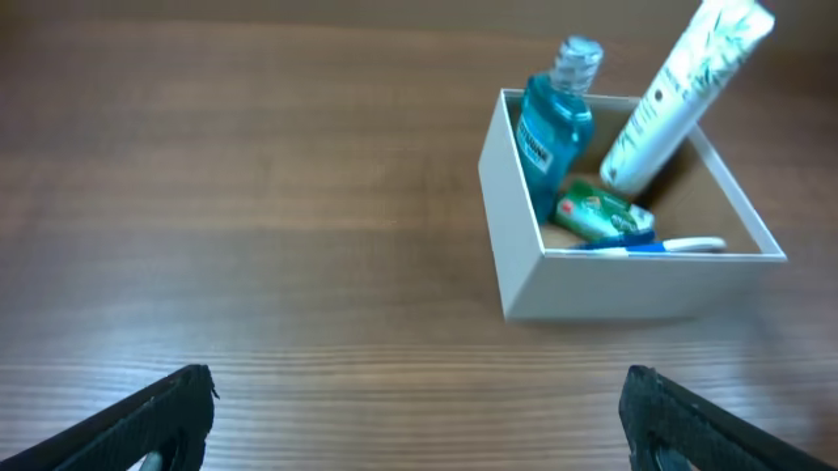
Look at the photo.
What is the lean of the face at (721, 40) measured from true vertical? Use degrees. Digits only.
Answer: 13
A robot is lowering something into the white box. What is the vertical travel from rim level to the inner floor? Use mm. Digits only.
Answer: 100
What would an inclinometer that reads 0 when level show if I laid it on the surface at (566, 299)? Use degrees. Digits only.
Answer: 89
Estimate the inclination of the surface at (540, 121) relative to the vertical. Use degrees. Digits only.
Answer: 0
